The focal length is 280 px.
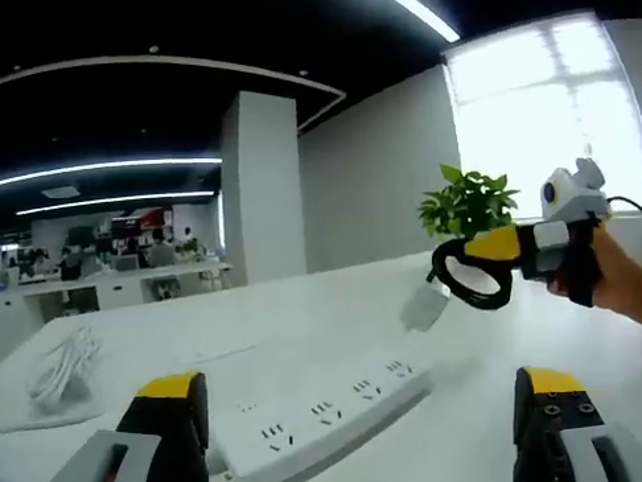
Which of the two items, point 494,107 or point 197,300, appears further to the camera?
point 494,107

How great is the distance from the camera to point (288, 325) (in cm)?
50.4

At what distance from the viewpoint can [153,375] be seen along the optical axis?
0.30m

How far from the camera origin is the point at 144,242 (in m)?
4.24

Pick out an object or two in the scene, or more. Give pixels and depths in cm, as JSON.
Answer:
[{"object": "white counter", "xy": [473, 440], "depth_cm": 14.5}, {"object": "green potted plant", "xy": [464, 202], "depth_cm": 79.8}, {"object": "white power strip", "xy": [321, 421], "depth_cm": 17.7}, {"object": "small white charger", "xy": [423, 304], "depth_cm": 25.4}]

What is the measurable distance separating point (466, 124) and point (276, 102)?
2.03 metres

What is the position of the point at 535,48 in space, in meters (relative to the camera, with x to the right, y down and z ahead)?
(1.758, -1.699, 1.416)

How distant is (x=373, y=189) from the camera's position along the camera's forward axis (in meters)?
2.99

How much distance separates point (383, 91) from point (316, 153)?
4.393 ft

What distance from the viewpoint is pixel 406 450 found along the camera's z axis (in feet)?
0.51

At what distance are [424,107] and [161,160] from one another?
12.935 ft

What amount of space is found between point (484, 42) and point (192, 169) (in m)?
5.11

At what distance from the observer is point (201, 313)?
25.06 inches

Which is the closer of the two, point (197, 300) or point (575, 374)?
point (575, 374)

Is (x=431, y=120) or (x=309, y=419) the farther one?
(x=431, y=120)

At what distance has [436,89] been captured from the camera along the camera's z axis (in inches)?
88.18

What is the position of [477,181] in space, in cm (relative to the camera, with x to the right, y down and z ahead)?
(53.6, -21.1, 84.4)

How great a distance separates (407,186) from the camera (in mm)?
2625
